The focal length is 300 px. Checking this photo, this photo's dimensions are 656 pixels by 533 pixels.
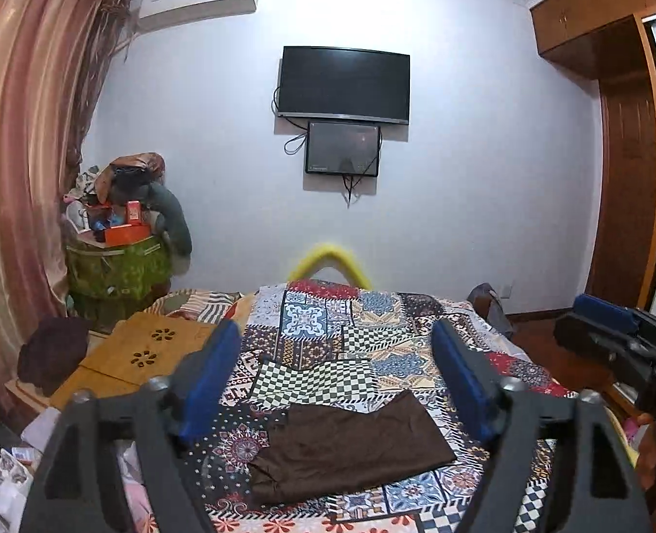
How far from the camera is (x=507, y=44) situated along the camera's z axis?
4.418 feet

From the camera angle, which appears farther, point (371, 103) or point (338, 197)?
point (338, 197)

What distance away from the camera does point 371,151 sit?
151.5cm

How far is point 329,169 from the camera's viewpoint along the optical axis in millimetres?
1542

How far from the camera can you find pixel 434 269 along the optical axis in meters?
1.802

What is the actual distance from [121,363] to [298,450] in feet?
1.813

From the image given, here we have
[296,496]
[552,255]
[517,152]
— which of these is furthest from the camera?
[552,255]

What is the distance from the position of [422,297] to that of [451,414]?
2.026 feet

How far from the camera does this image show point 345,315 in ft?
3.038

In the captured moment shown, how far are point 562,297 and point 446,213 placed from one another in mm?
1401

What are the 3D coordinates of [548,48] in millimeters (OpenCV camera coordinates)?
(1547, -1485, 1220)

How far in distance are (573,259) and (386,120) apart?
6.177 feet

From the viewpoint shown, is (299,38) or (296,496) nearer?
(296,496)

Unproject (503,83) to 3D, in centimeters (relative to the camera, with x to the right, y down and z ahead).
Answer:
(115.5, -118.2, 144.5)

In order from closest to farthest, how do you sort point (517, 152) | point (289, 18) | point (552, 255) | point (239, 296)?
point (239, 296)
point (289, 18)
point (517, 152)
point (552, 255)

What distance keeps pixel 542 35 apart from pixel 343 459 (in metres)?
2.583

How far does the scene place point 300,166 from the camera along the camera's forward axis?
1.606m

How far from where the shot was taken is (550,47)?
3.923ft

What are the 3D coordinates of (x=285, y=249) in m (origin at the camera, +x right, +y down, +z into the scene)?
(-0.248, -0.100, 1.741)

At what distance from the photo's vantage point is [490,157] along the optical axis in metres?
1.597

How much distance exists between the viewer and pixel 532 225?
68.41 inches

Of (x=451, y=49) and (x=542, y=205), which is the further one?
(x=542, y=205)

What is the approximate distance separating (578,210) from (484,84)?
1.252m
